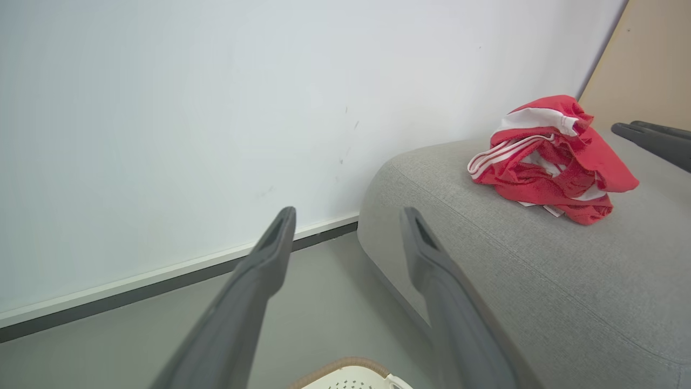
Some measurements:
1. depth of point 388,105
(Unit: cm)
63.8 cm.
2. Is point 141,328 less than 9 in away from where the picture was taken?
No.
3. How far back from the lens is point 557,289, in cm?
32.2 cm.
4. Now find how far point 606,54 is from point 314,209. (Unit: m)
1.366 m.
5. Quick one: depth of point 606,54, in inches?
39.6 in.
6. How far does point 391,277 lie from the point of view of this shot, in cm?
54.1 cm.
